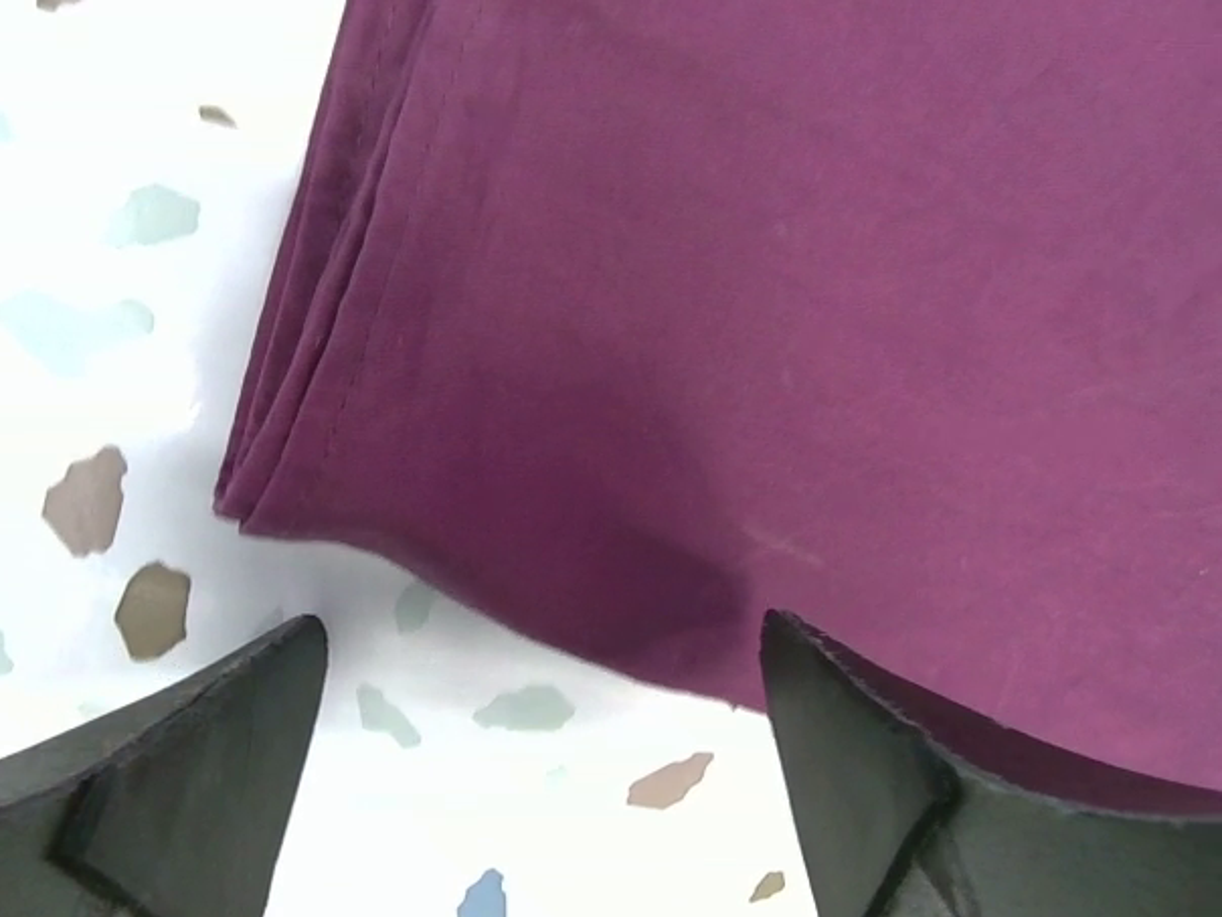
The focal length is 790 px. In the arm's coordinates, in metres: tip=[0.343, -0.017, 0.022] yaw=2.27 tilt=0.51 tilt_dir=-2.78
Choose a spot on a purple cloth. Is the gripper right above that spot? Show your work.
Purple cloth: pixel (688, 314)
Where the gripper would land: (537, 600)
Gap right in the picture ≈ 0.028 m
Gap up in the picture ≈ 0.056 m
Picture right, in the arm's axes = (cos(yaw), sin(yaw)) = (cos(2.27), sin(2.27)) = (-0.644, 0.765)
Picture up, in the arm's axes = (-sin(yaw), cos(yaw)) = (-0.765, -0.644)
Move = gap right × picture right + gap up × picture up = 0.028 × (-0.644, 0.765) + 0.056 × (-0.765, -0.644) = (-0.061, -0.015) m
Target = tip + move = (0.343, -0.017) + (-0.061, -0.015) = (0.282, -0.032) m
Length of the move = √((-0.061)² + (-0.015)²) = 0.063 m
Lined up (within 0.02 m)? 0.063 ≥ 0.02, so no
